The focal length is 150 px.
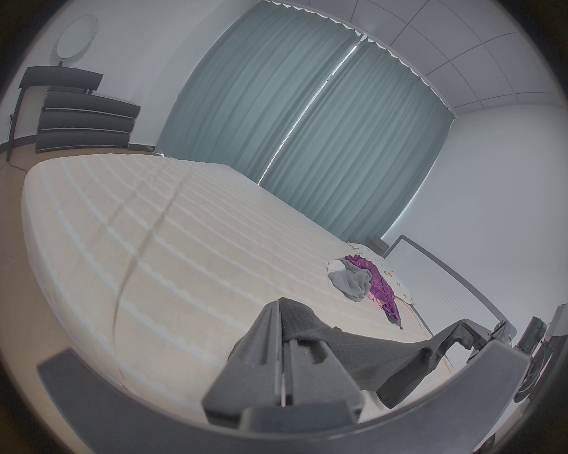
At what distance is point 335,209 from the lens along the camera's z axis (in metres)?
1.73

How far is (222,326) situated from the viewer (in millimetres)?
222

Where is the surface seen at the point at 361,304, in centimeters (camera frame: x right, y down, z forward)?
(33.5, 33.3, 56.8)

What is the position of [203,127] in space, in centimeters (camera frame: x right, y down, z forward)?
(-99.0, -123.0, 154.7)

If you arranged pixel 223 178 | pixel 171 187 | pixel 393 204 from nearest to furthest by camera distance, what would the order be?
1. pixel 171 187
2. pixel 223 178
3. pixel 393 204

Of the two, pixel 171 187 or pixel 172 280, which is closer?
pixel 172 280

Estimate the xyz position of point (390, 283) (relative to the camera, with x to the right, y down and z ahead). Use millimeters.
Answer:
(778, 410, 937)

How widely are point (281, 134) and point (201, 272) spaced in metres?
1.66

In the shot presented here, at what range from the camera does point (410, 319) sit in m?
0.72

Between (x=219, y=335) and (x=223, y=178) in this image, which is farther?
(x=223, y=178)

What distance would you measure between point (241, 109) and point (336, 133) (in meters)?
1.10

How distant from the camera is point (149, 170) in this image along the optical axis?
45.5 centimetres

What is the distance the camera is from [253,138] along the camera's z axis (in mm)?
1559

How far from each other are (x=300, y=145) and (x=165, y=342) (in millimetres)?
1780

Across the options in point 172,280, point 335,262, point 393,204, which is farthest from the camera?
point 393,204

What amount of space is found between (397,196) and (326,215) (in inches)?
37.64

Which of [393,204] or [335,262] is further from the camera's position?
[393,204]

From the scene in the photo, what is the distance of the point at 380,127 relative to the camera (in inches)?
54.19

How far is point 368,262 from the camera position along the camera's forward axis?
2.351ft

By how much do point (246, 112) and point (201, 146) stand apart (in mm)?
692

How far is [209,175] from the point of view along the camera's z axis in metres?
0.83

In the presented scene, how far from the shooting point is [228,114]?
1486 mm

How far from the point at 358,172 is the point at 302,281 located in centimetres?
156.1
